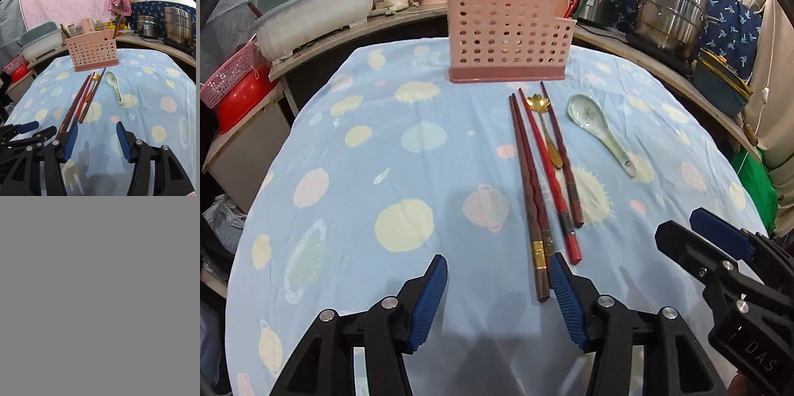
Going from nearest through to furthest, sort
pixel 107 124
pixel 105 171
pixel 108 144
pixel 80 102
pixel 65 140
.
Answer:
pixel 65 140 < pixel 105 171 < pixel 108 144 < pixel 107 124 < pixel 80 102

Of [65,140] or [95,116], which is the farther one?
[95,116]

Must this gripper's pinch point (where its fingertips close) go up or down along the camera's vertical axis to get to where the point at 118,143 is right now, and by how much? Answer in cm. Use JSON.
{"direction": "down", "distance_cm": 3.6}

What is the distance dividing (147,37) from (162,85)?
83.5cm

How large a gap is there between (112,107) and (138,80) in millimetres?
124

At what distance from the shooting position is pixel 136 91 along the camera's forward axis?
22.7 centimetres

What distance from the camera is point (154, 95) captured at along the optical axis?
0.202 metres

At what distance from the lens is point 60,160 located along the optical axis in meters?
0.060

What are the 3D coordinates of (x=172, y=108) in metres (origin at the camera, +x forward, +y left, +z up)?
(0.163, -0.172, -0.021)

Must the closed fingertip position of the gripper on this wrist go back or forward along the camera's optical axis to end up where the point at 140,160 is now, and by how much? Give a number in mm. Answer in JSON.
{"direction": "back", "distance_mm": 75}

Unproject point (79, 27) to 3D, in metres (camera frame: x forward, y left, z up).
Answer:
(0.888, 0.222, 0.869)

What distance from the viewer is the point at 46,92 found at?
30.5 cm

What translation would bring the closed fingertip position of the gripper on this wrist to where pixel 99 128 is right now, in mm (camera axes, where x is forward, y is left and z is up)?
(44, -3, -16)

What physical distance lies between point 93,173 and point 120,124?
9.0cm

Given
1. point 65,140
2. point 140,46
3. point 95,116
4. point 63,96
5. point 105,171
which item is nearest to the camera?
point 65,140

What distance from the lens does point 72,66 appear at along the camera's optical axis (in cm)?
42.9

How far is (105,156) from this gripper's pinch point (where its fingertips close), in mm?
54

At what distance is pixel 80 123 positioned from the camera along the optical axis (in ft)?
0.616

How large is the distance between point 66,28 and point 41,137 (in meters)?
0.980

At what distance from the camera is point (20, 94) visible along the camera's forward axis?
641 mm

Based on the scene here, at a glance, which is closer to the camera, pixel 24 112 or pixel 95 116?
pixel 95 116

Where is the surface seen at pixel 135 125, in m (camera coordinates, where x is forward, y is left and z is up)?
(0.160, -0.070, -0.052)

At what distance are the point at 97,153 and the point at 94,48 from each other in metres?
0.323

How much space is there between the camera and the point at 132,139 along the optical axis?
0.080 meters

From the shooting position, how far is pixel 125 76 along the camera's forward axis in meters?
0.280

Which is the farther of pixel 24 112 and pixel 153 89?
pixel 24 112

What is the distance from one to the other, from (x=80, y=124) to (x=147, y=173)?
16.3 centimetres
